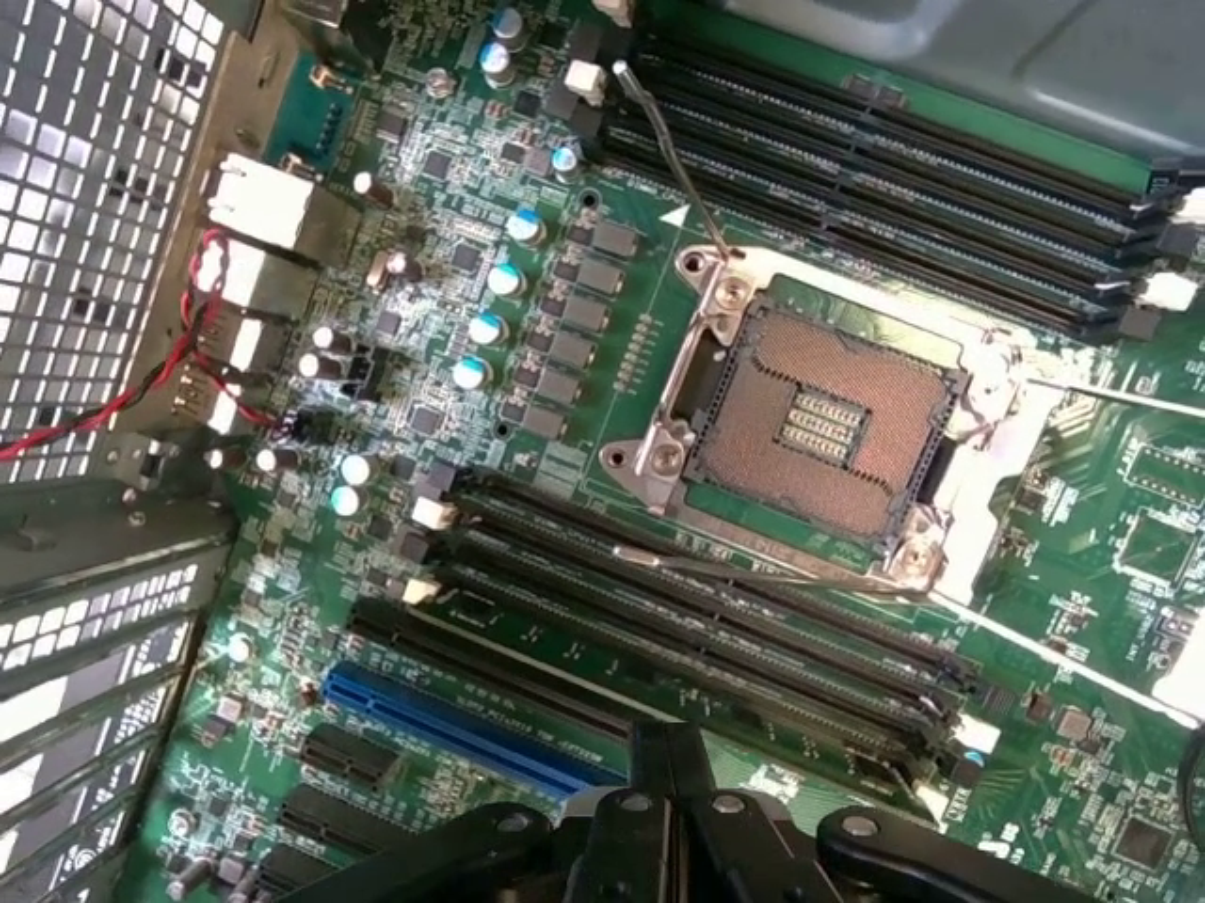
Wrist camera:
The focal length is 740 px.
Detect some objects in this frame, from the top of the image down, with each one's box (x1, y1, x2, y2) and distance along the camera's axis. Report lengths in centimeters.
green motherboard: [119, 0, 1205, 903]; 19.4 cm
red and black wire: [0, 230, 271, 461]; 19.0 cm

